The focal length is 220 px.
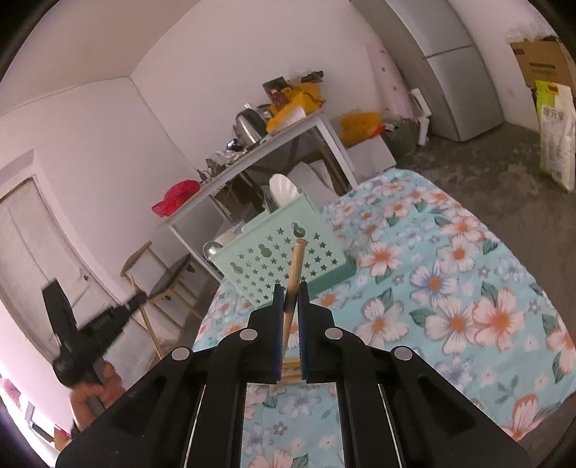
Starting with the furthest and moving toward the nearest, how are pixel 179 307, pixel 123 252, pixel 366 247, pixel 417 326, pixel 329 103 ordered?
pixel 329 103 → pixel 179 307 → pixel 123 252 → pixel 366 247 → pixel 417 326

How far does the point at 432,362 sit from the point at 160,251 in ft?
6.58

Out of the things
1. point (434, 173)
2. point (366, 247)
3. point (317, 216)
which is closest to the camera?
point (317, 216)

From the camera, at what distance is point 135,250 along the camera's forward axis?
4.934 ft

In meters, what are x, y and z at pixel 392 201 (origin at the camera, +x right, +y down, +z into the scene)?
(0.206, -0.065, 0.404)

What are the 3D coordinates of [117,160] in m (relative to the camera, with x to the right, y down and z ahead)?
(-1.618, -0.701, 1.557)

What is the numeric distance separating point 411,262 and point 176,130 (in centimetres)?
275.7

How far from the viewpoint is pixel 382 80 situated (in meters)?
1.53

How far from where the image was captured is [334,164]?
5.153 ft

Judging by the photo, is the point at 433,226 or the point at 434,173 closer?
the point at 433,226

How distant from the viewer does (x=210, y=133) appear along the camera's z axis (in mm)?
2164

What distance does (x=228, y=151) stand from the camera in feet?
3.82

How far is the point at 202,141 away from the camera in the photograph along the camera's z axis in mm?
2230

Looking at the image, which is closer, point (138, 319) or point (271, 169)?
point (138, 319)

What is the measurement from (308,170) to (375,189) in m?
1.08

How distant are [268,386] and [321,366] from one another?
0.23m

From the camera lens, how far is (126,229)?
1.49m

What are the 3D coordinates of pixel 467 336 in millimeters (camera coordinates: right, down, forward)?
(175, 100, 146)

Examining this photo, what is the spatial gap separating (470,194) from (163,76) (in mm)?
3114

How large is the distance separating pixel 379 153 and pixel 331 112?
2.283ft

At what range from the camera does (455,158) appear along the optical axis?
1198mm

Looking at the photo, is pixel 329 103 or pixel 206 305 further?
pixel 329 103

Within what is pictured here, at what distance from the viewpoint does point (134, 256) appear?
4.693 ft
